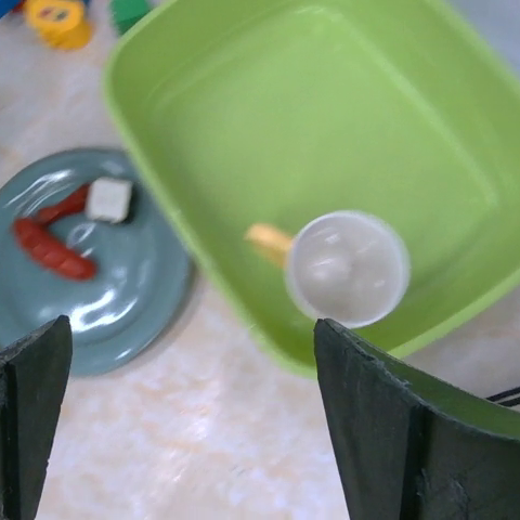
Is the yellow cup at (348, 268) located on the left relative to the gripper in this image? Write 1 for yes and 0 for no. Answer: 0
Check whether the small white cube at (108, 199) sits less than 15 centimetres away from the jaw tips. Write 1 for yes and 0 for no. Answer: 0
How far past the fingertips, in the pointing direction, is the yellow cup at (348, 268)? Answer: 13.4 centimetres
